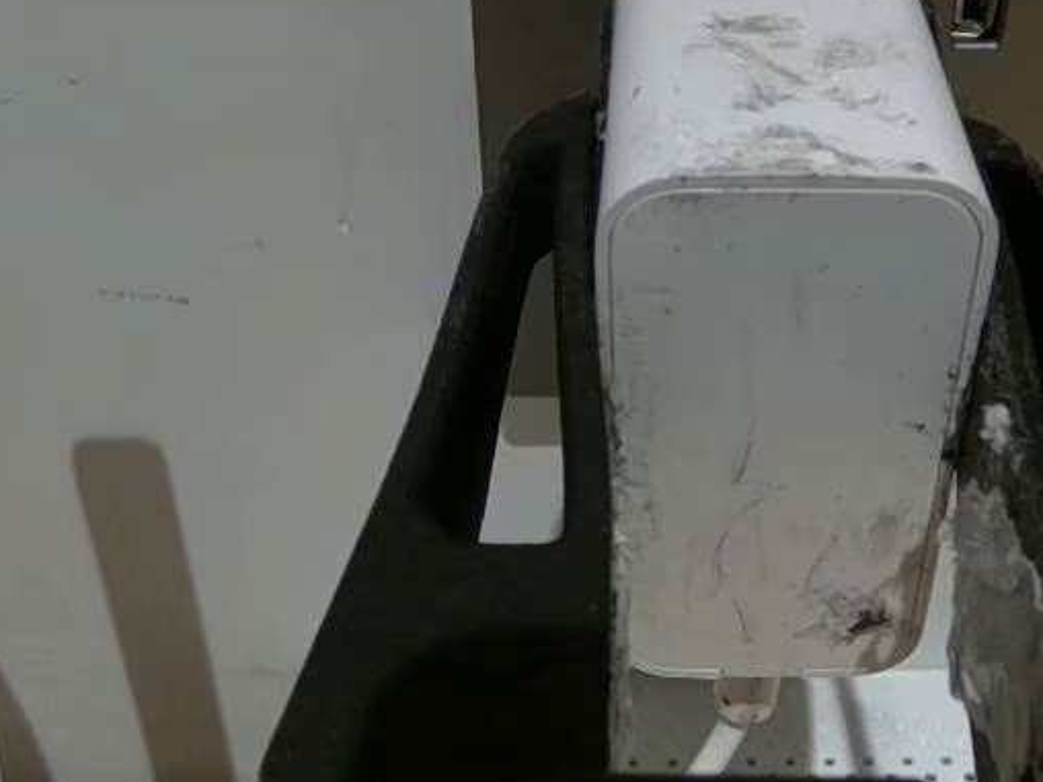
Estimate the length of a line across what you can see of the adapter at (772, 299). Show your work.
Real size ~ 2.9 cm
Opposite edges: (596, 299), (990, 299)
Apparent size = 990 - 596 = 394 px
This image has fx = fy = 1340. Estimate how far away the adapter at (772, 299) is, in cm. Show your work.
Distance = focal length * real size / apparent size = 1340 * 2.9 / 394 = 9.9 cm
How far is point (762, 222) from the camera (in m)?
0.095
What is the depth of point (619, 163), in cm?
9.8
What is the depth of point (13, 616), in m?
0.219
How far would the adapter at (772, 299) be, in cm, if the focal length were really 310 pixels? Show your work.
Distance = focal length * real size / apparent size = 310 * 2.9 / 394 = 2.3 cm
